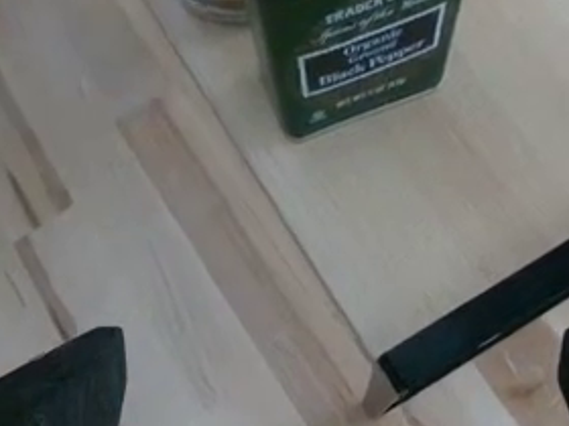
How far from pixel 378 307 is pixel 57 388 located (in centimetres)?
13.4

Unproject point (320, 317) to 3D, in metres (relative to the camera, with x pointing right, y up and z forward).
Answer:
(0.019, -0.056, 0.349)

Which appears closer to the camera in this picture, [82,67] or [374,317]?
[374,317]

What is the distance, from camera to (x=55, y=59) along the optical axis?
1.381 ft

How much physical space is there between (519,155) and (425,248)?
0.044 meters

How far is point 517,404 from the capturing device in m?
0.324

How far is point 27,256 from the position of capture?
14.81 inches

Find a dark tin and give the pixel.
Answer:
[364,5]

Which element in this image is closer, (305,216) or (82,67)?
(305,216)

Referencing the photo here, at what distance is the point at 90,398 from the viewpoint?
0.089 meters

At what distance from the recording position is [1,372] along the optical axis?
1.159 ft

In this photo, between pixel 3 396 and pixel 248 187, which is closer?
pixel 3 396

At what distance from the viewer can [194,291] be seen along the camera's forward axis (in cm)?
36.0

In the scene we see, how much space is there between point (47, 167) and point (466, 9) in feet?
0.867

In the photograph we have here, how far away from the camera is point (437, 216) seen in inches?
8.28

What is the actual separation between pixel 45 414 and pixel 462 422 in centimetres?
28.5

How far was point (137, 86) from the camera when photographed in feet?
1.342

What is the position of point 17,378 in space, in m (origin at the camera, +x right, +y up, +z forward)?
(-0.034, -0.021, 0.083)
